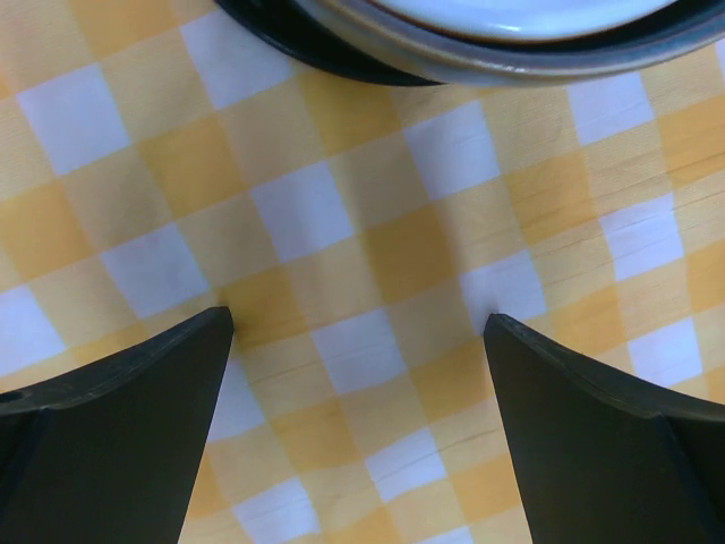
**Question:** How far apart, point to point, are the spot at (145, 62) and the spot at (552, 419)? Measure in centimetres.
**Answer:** 14.3 cm

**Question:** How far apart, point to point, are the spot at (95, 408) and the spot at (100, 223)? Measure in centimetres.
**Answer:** 8.1 cm

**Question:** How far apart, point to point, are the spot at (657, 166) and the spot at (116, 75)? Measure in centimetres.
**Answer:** 17.2 cm

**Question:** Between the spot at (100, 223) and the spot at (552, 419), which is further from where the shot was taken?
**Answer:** the spot at (100, 223)

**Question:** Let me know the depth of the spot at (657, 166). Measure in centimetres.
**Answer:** 14.6 cm

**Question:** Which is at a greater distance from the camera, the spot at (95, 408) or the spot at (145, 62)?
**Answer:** the spot at (145, 62)

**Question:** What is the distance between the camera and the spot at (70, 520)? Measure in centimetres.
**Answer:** 7.4 cm

